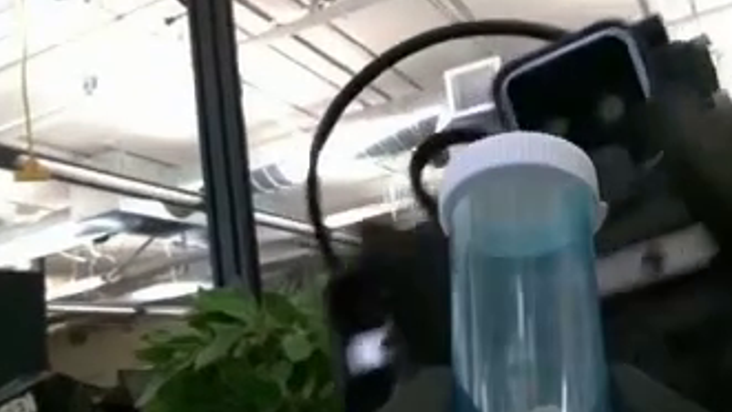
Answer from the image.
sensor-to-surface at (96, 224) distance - 4.8 m
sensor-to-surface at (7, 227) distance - 4.9 m
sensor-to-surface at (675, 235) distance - 0.2 m
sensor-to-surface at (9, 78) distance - 3.7 m
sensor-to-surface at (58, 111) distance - 4.0 m
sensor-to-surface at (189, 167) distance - 4.6 m
